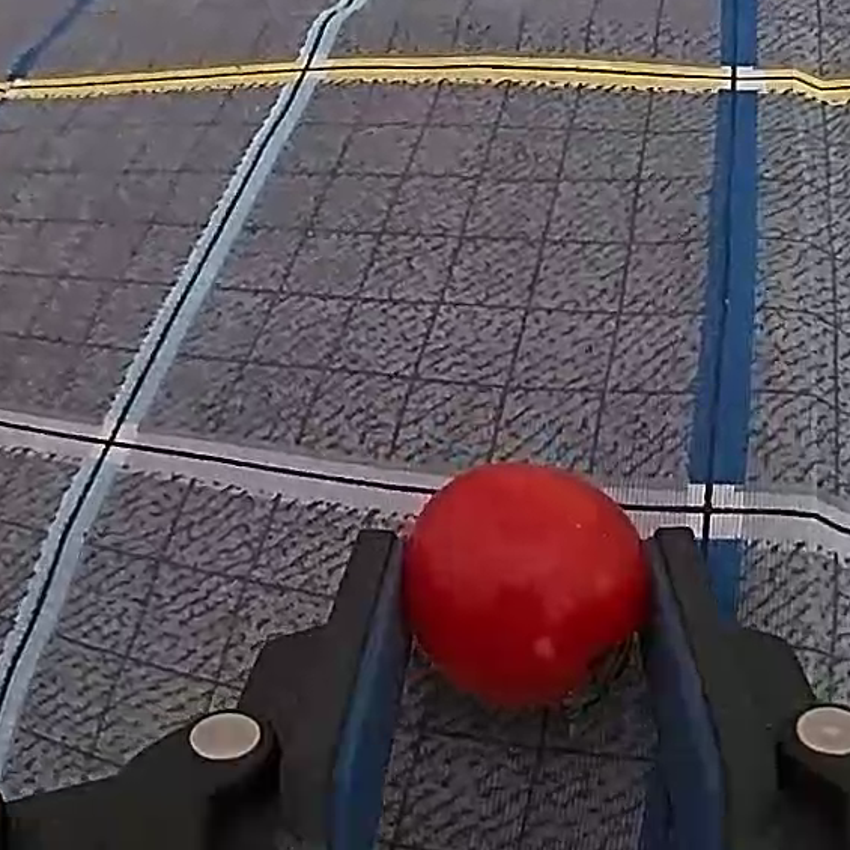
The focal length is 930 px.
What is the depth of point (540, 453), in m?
0.144
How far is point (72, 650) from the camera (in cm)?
12.9
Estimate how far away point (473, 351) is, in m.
0.159
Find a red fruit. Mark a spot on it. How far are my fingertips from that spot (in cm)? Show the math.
Where the fingertips would meet: at (528, 579), depth ≈ 12.9 cm
Red fruit: at (524, 566), depth ≈ 10.5 cm
Forward = object depth - fingertip depth = 10.5 - 12.9 = -2.4 cm
Right of the fingertips ≈ -0.1 cm
Down from the fingertips ≈ -0.8 cm
Total distance = sqrt(forward^2 + right^2 + down^2) = sqrt((-2.4)^2 + (-0.1)^2 + (-0.8)^2) = 2.5 cm
